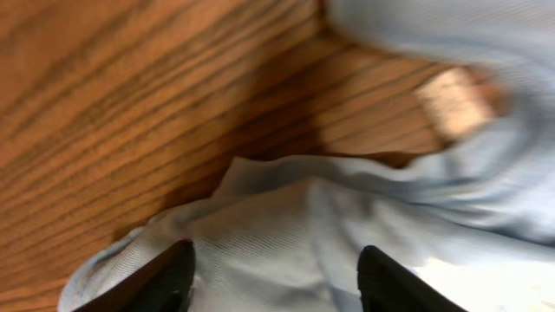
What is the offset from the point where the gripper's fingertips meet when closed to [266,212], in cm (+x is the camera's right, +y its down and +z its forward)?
(-0.3, -1.4, 0.6)

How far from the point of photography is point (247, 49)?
0.109m

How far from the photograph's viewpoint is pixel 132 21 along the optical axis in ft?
0.357

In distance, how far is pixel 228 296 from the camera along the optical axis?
0.099 metres

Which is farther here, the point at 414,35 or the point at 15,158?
the point at 15,158

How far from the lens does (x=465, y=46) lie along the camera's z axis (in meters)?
0.097

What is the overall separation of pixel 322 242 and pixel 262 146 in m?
0.047

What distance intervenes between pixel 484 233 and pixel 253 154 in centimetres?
10.5

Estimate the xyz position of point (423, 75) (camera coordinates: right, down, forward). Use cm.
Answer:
(5.5, -3.1, 10.6)

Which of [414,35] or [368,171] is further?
[368,171]

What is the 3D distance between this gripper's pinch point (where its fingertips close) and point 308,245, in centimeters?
1.2

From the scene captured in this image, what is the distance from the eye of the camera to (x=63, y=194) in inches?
5.57

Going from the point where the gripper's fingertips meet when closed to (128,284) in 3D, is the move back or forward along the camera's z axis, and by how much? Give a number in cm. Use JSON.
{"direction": "back", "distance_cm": 3.2}

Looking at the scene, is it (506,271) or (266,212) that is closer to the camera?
(266,212)

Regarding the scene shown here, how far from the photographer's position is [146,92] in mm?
119

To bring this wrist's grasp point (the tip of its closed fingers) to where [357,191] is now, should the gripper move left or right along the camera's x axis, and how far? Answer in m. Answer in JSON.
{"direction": "right", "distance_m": 0.034}

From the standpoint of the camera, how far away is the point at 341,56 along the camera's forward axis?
0.107 meters

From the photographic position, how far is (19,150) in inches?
5.29

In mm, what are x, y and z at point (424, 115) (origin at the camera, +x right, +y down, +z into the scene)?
(58, -16, 111)

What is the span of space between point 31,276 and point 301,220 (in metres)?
0.175

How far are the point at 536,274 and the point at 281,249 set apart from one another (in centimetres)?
11.5

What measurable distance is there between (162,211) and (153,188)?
1.3 cm

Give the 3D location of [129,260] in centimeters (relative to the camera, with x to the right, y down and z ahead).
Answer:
(-5.9, 4.1, 11.2)

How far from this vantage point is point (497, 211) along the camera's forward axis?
0.117m

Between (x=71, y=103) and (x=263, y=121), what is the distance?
0.086 meters
